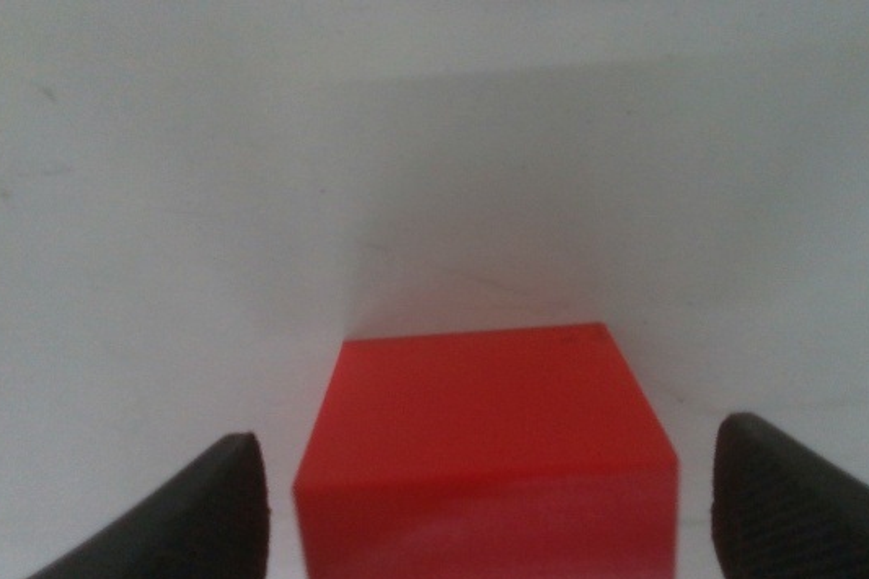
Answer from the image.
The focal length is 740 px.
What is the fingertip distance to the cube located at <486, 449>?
1.8 cm
